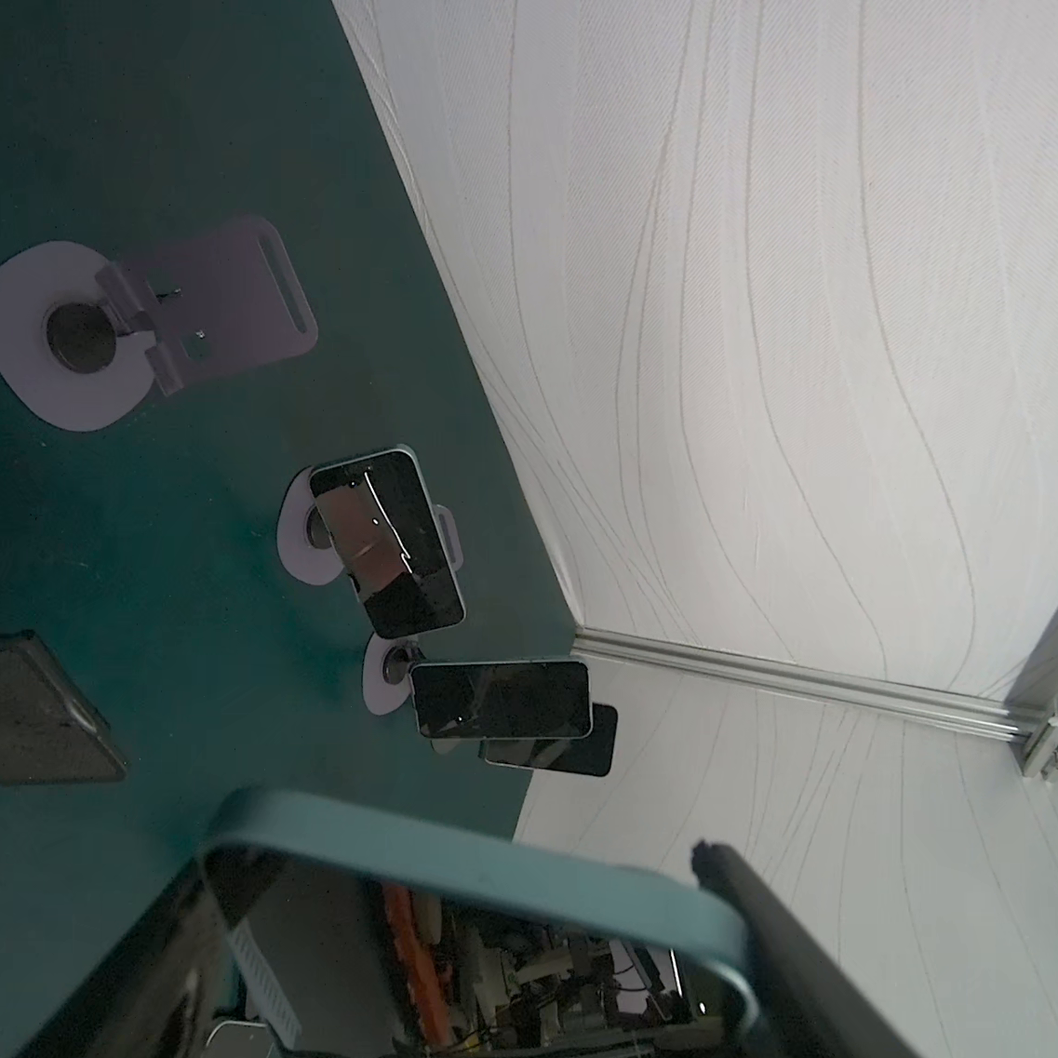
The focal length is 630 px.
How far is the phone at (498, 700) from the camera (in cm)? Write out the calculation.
Physical size: about 14.4 cm
Endpoints: (414, 702), (589, 698)
Size in pixels = sqrt((589 - 414)^2 + (702 - 698)^2) = 175 px
Distance = focal length * physical size / size in pixels = 630 * 14.4 / 175 = 51.8 cm
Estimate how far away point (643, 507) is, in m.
0.75
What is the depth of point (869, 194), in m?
0.42
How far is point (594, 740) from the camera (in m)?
0.65
